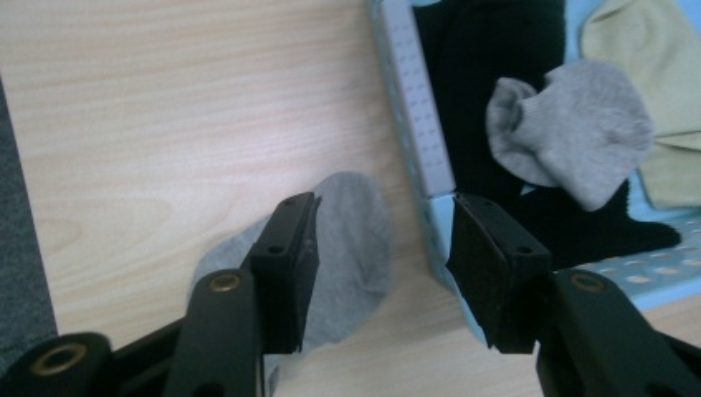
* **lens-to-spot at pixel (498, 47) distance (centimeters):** 21.1
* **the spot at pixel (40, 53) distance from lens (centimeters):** 19.6
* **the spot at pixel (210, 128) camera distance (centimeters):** 20.6
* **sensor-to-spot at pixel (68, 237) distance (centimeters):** 19.5
